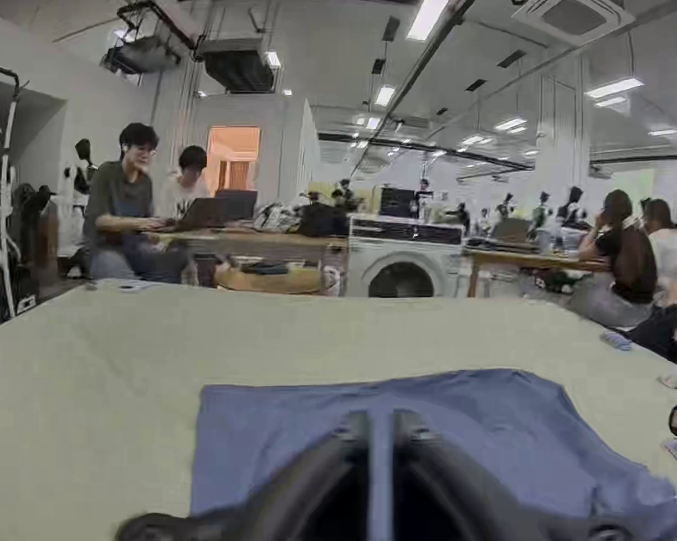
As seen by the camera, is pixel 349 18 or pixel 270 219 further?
pixel 349 18

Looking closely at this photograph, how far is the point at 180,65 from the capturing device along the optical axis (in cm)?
481.7

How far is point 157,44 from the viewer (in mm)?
3824

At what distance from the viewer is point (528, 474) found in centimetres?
31.8

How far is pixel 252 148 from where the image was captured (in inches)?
236.50

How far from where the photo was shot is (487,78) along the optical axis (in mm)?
7252

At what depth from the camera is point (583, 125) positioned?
4926mm

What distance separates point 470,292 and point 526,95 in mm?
7188

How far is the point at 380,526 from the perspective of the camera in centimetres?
27.1

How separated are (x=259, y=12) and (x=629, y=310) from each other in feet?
25.431

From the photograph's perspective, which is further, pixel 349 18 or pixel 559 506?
pixel 349 18

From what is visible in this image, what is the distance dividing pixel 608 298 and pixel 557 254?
1.392 feet

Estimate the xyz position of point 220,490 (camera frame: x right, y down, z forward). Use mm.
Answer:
(-148, 259, 302)

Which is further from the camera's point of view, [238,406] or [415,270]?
[415,270]

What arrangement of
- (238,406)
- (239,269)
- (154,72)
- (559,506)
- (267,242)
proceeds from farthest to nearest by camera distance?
(154,72) > (239,269) > (267,242) > (238,406) > (559,506)

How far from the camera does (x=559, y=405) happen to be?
0.436 meters

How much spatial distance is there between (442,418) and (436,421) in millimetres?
13

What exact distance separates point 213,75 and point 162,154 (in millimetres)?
1740

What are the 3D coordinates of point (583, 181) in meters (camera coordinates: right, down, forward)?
(5.168, -1.952, 5.176)

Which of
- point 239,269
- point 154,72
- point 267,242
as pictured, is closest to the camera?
point 267,242

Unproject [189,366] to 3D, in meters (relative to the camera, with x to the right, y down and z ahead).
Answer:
(-0.304, 0.192, 0.579)

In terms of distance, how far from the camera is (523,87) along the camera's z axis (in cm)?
595.4

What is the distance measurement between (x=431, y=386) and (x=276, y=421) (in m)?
0.280
